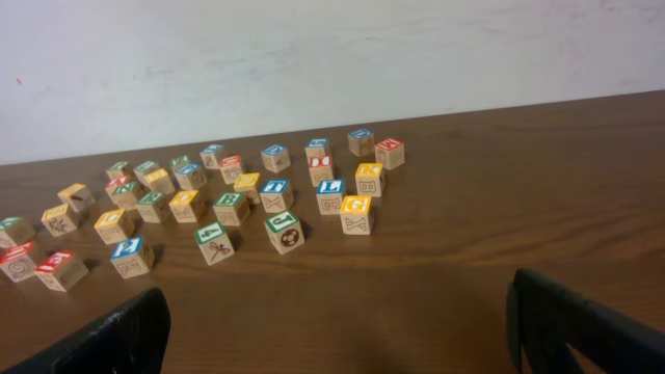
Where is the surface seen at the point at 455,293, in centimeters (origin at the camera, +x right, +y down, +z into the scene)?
(10.5, 9.0, 28.0)

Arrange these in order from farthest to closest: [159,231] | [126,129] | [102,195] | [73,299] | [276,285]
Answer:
[126,129], [102,195], [159,231], [73,299], [276,285]

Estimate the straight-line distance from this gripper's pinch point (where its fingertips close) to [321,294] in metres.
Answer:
0.217

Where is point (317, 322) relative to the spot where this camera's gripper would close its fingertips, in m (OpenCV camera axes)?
(-0.010, 0.079, 0.184)

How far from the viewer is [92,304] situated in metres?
0.338

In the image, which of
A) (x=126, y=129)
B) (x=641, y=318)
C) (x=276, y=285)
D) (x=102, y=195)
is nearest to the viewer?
(x=641, y=318)

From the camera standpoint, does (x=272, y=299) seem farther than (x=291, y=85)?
No

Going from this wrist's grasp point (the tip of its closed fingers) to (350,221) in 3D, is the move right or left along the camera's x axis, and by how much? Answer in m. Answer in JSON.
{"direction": "right", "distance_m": 0.023}

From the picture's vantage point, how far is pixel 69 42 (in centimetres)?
58.6

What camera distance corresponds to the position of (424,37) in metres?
0.513

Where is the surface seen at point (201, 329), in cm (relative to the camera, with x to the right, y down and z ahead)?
(-11.2, 12.6, 29.2)

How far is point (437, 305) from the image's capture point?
10.72 inches

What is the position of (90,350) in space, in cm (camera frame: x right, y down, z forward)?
(-4.7, 3.3, 6.6)

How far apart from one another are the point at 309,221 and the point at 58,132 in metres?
0.640

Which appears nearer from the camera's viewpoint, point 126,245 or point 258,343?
point 258,343

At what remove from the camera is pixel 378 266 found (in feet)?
1.044

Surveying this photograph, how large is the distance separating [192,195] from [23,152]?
60.0 centimetres

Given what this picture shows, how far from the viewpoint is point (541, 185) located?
1.241ft

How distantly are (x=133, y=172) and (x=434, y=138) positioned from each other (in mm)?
496

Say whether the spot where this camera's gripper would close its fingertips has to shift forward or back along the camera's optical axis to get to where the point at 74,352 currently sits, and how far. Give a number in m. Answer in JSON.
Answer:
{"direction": "back", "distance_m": 0.032}

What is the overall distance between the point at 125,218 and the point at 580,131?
61.6 centimetres

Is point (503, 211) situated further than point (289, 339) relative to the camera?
Yes

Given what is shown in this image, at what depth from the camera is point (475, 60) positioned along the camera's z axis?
0.521 metres

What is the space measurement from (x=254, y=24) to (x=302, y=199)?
30.4 centimetres

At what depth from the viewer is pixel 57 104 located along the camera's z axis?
0.661 meters

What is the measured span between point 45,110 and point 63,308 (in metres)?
0.525

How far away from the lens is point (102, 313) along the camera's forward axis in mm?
328
